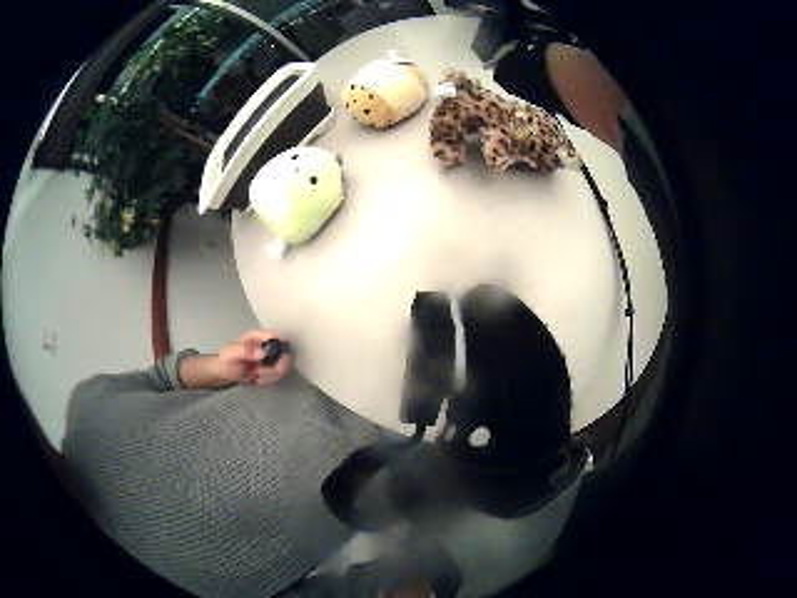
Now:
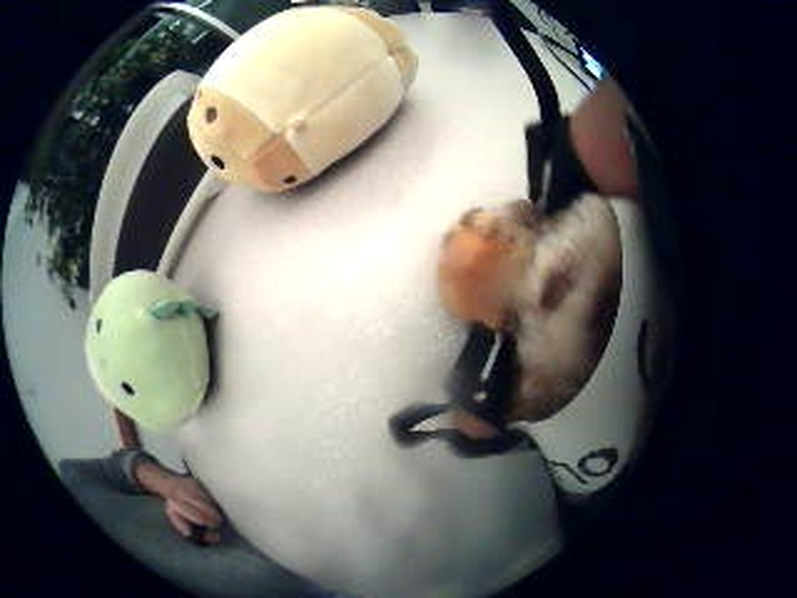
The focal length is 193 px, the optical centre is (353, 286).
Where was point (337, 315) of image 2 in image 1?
[410, 154]
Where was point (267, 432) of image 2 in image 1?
[376, 207]
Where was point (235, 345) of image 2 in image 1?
[355, 181]
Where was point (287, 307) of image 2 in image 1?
[387, 158]
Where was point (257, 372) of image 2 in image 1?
[371, 184]
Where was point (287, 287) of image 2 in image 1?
[386, 152]
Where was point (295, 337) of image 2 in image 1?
[392, 165]
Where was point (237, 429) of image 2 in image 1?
[352, 221]
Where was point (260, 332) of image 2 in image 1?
[372, 170]
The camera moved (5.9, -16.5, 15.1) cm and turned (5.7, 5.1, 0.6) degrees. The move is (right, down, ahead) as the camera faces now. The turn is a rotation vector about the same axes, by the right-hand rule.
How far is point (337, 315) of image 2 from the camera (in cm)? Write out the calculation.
Same point in image 1: (410, 154)
Lens distortion: too large to triangulate
Depth by eye ≈ 8.7 cm
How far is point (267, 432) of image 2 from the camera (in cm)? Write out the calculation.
Same point in image 1: (376, 207)
Lens distortion: too large to triangulate
Depth by eye ≈ 9.3 cm
